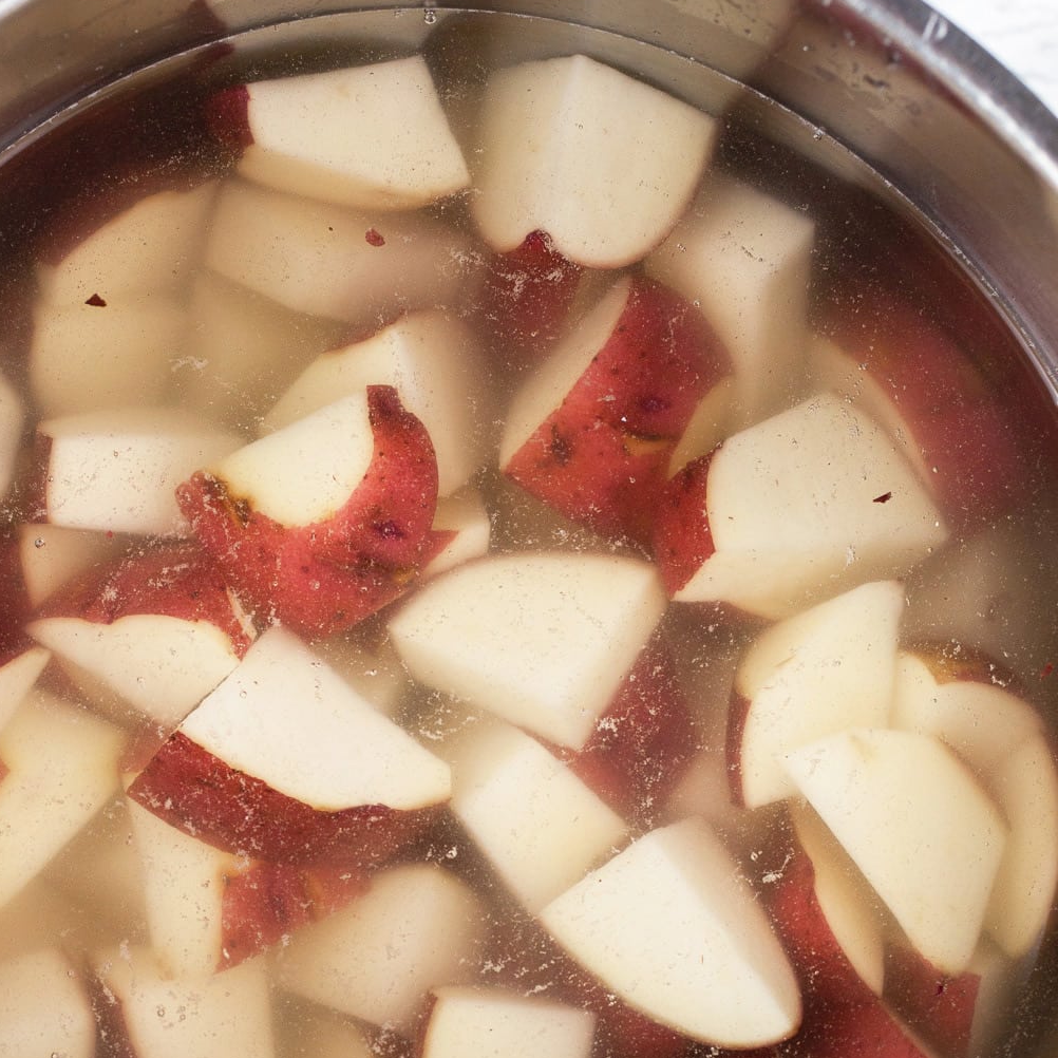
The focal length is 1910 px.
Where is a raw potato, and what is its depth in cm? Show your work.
Position in the image: (293, 763)
Edges: (164, 745), (447, 786)
Size in the image = sqrt((447 - 164)**2 + (786 - 745)**2) = 286 px
Physical size ~ 4.8 cm
Distance from the camera = focal length * physical size / size in the image = 1910 * 4.8 / 286 = 32.1 cm
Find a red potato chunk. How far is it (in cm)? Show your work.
Position in the image: (612, 409)
Edges: (558, 510), (674, 293)
Size in the image = sqrt((674 - 558)**2 + (510 - 293)**2) = 246 px
Physical size ~ 4.3 cm
Distance from the camera = focal length * physical size / size in the image = 1910 * 4.3 / 246 = 33.4 cm
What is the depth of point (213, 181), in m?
0.340
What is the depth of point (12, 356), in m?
0.336
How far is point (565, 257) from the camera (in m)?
0.335
